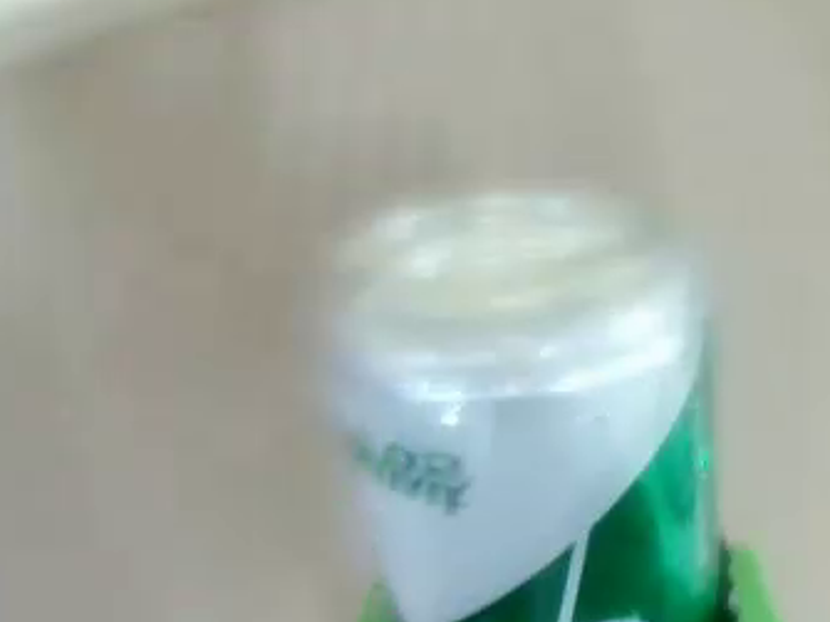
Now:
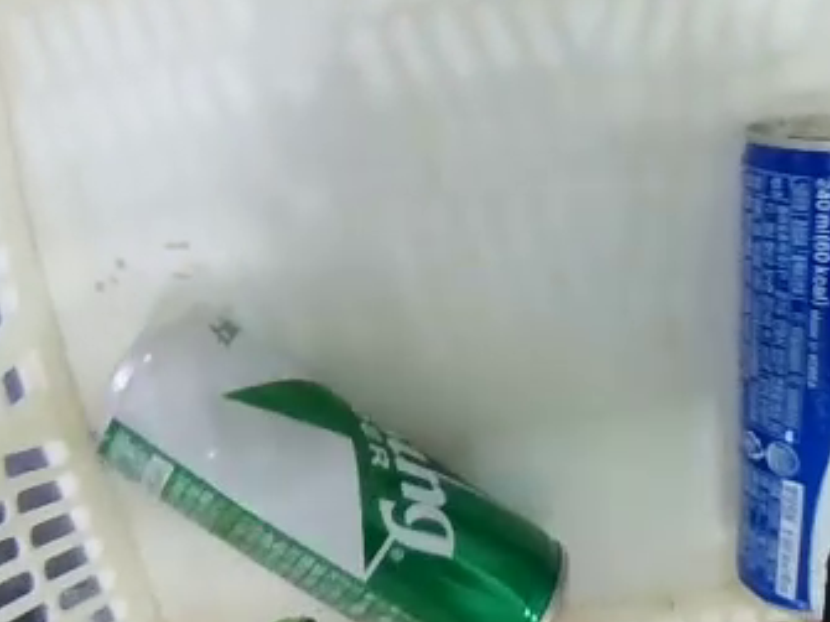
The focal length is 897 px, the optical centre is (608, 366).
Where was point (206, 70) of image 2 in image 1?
out of view
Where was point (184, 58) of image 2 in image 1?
out of view
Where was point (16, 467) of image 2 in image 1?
out of view
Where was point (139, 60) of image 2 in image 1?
out of view
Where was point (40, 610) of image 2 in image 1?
out of view
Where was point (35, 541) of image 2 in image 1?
out of view
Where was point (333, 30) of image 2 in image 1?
out of view
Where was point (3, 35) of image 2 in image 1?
out of view
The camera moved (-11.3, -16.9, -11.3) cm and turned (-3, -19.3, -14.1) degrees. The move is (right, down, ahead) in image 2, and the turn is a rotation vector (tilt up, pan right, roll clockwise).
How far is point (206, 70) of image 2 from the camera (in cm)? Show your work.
Match in image 1: out of view, so can't triangulate
Depth by eye ≈ 22.4 cm
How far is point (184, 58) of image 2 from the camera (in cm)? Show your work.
Match in image 1: out of view, so can't triangulate
Depth by eye ≈ 22.2 cm
